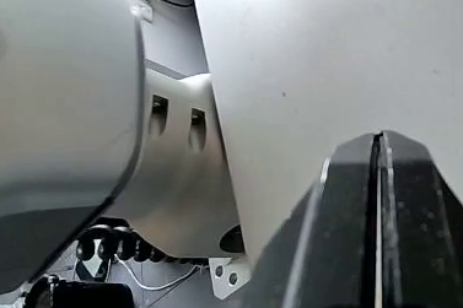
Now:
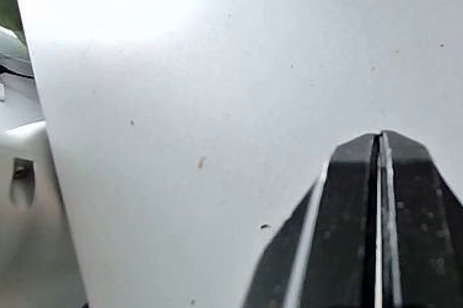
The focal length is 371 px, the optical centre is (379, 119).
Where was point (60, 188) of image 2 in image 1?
[224, 138]
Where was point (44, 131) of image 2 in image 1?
[210, 85]
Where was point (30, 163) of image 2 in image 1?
[202, 113]
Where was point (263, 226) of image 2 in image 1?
hidden
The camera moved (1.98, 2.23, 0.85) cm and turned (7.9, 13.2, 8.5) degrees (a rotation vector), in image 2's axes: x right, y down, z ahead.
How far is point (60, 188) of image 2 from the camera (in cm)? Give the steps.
In image 1: (224, 138)
Lens distortion: small
Without the rotation = (224, 138) rotated by (-7.9, -13.2, -8.5) degrees = (115, 230)
Shift in x = 115 - 60 = 55 px
Pixels from centre = 115 - 379 = -264 px
Depth = (focal length * move right - pixels from centre * move ahead) / shift = (371 * 1.98 - (-264) * 0.85) / 55 = (734.58 - (-224.4)) / 55 = 958.98 / 55 = 17.4 cm
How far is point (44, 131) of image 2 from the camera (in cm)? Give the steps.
In image 1: (210, 85)
Lens distortion: small
Without the rotation = (210, 85) rotated by (-7.9, -13.2, -8.5) degrees = (92, 171)
Shift in x = 92 - 44 = 48 px
Pixels from centre = 92 - 379 = -287 px
Depth = (focal length * move right - pixels from centre * move ahead) / shift = (371 * 1.98 - (-287) * 0.85) / 48 = (734.58 - (-243.95)) / 48 = 978.53 / 48 = 20.4 cm
